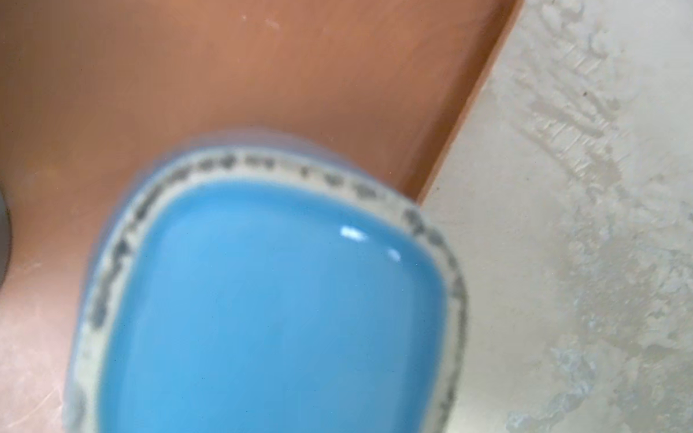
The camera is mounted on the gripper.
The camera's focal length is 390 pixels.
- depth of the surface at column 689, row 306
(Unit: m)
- 0.222 m.
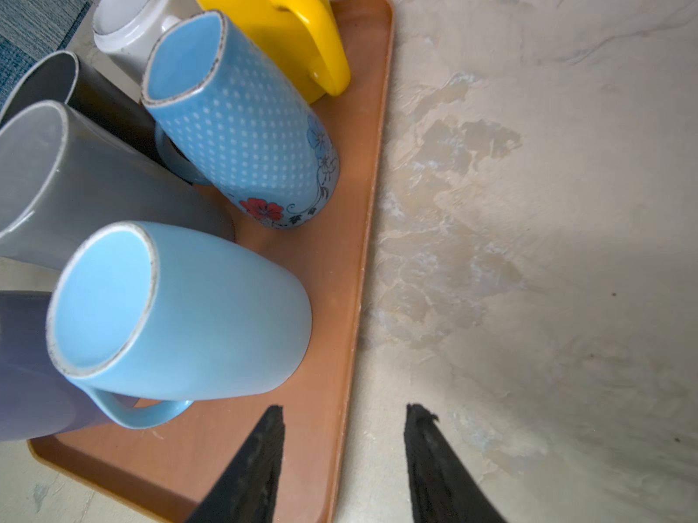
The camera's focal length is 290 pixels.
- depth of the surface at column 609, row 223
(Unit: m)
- 0.160 m.
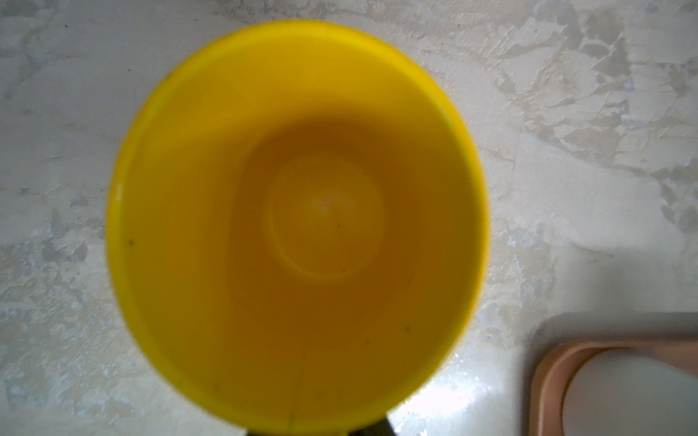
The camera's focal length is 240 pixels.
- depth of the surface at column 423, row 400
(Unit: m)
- 0.162 m.
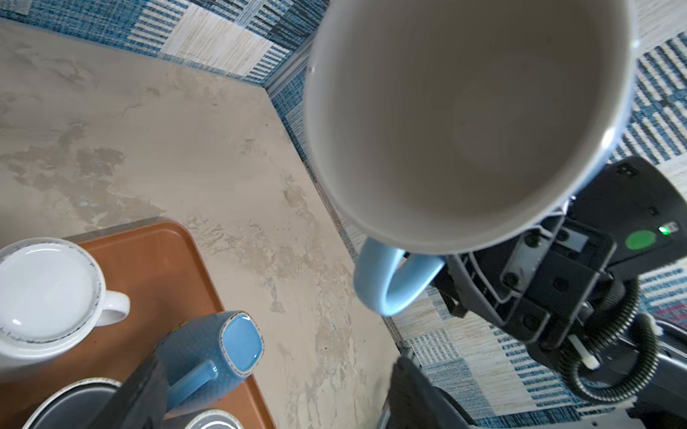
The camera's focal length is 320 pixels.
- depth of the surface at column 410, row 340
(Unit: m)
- 0.859 m.
